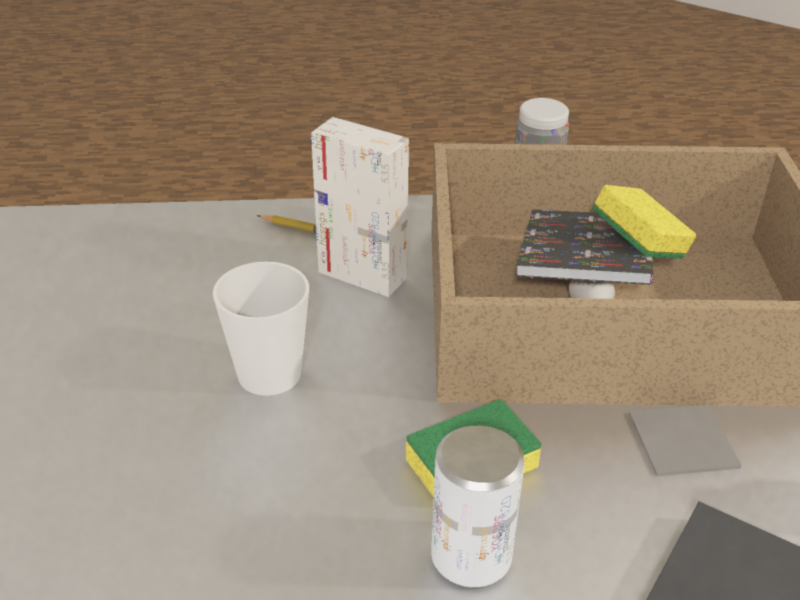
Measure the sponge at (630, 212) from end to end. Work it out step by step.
Real size: about 10.7 cm
Edge pixels: (602, 189), (683, 255)
Size in the image = sqrt((683 - 602)^2 + (255 - 189)^2) = 104 px
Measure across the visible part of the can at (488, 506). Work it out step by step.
Real size: about 6.3 cm
Edge pixels: (434, 504), (518, 508)
Size in the image = sqrt((518 - 434)^2 + (508 - 504)^2) = 84 px
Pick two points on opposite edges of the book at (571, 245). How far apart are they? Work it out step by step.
Real size: about 11.5 cm
Edge pixels: (523, 242), (636, 249)
Size in the image = sqrt((636 - 523)^2 + (249 - 242)^2) = 113 px
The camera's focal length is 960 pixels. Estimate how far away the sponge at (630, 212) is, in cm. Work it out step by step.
Distance from the camera = focal length * real size / size in the image = 960 * 10.7 / 104 = 98.8 cm
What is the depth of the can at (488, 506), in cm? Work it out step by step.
Distance from the camera = focal length * real size / size in the image = 960 * 6.3 / 84 = 72.0 cm
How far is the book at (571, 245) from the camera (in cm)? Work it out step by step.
Distance from the camera = focal length * real size / size in the image = 960 * 11.5 / 113 = 97.7 cm
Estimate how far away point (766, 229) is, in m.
1.11
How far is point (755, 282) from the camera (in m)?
1.09
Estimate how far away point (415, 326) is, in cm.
102.2
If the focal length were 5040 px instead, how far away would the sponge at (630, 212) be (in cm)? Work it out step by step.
Distance from the camera = focal length * real size / size in the image = 5040 * 10.7 / 104 = 518.5 cm
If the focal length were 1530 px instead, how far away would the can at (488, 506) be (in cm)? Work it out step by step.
Distance from the camera = focal length * real size / size in the image = 1530 * 6.3 / 84 = 114.8 cm
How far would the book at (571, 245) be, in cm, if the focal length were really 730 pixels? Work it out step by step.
Distance from the camera = focal length * real size / size in the image = 730 * 11.5 / 113 = 74.3 cm
